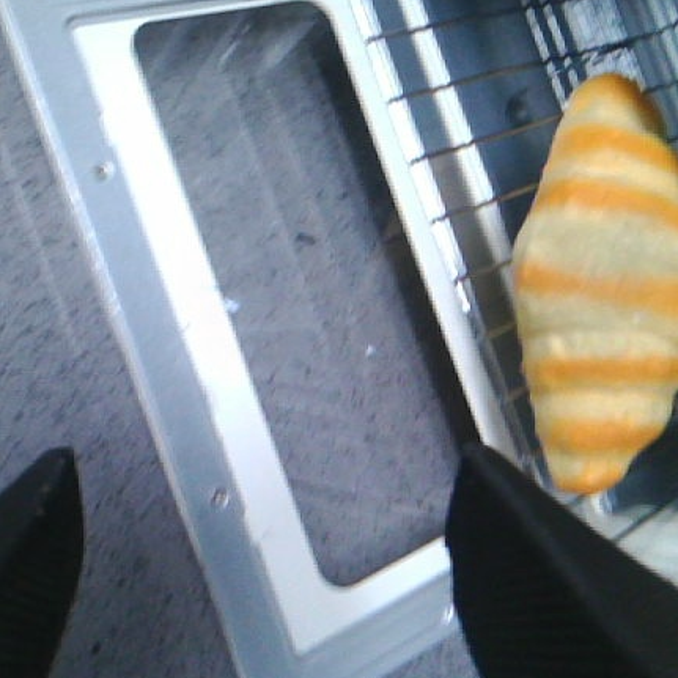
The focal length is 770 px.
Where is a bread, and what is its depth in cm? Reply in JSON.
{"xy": [623, 302], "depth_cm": 26.3}
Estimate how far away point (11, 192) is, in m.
0.284
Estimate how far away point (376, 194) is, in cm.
36.5
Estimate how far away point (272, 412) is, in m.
0.317
